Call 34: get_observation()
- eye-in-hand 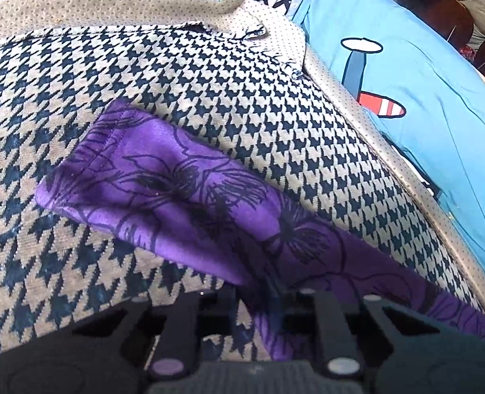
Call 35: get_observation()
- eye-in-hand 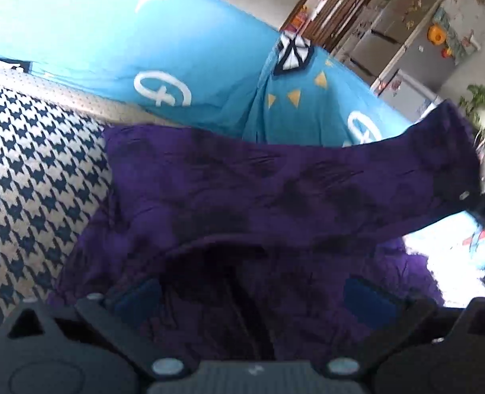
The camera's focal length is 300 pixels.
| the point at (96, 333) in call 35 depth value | 2.8 in |
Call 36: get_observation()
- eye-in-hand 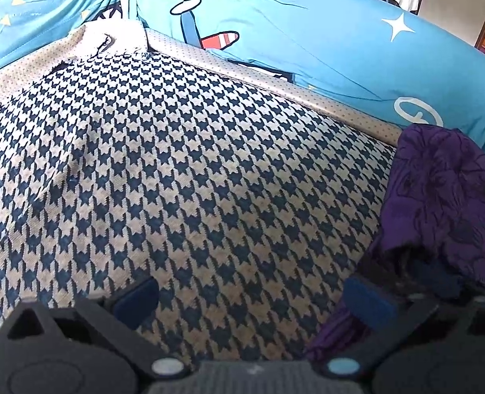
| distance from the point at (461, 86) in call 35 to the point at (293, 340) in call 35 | 101.9 in |
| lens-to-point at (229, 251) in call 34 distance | 6.9 in |
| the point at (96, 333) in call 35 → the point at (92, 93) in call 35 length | 13.2 in |
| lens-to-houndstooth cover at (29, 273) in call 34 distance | 4.8 in |
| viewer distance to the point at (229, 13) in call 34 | 15.4 in |
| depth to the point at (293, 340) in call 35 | 8.9 in |
